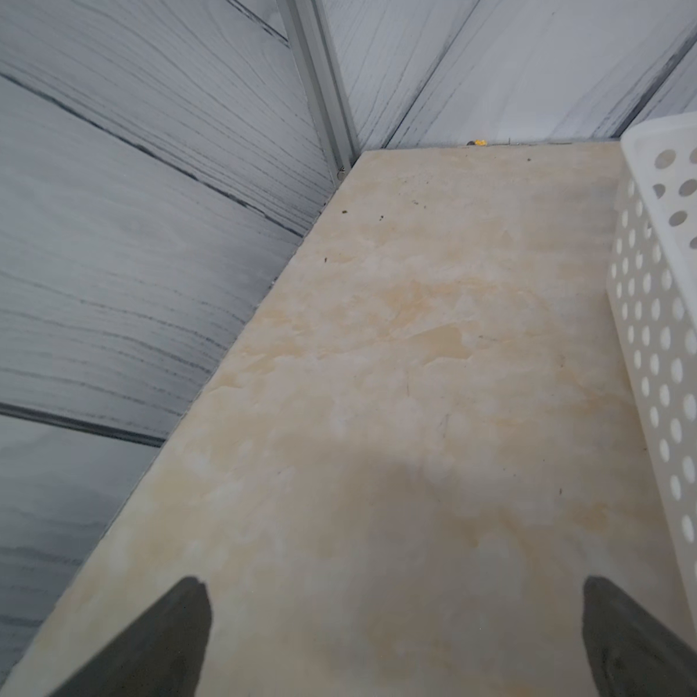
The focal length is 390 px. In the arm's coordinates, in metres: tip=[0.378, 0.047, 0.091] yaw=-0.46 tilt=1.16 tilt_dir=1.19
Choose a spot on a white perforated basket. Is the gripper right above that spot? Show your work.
White perforated basket: at (686, 423)
Where the gripper would land: (418, 634)
Gap right in the image: about 0.101 m
Gap up in the image: about 0.050 m
Image right, in the arm's axes = (cos(yaw), sin(yaw)) = (cos(-0.46), sin(-0.46)) = (0.896, -0.444)
Image up, in the arm's axes = (-sin(yaw), cos(yaw)) = (0.444, 0.896)
Move = gap right * image right + gap up * image up = 0.101 * (0.896, -0.444) + 0.050 * (0.444, 0.896) = (0.113, 0.000) m
New position = tip + move = (0.378, 0.047) + (0.113, 0.000) = (0.491, 0.047) m
Distance to move = sqrt(0.113^2 + 0.000^2) = 0.113 m
Lined up (within 0.02 m)? 0.113 >= 0.02, so no
